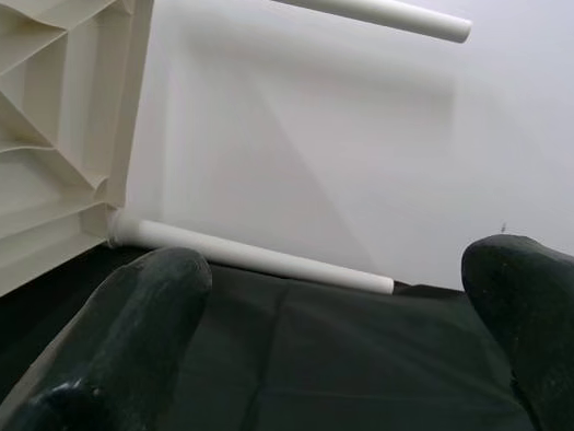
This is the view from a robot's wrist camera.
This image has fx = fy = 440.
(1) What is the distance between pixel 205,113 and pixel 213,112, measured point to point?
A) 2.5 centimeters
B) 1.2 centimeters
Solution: B
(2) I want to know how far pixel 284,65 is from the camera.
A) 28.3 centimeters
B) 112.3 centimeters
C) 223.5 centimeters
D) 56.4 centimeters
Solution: D
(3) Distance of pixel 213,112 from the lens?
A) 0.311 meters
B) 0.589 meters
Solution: B
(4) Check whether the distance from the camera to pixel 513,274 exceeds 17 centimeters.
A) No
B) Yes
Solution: A
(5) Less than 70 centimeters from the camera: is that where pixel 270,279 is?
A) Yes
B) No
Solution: A
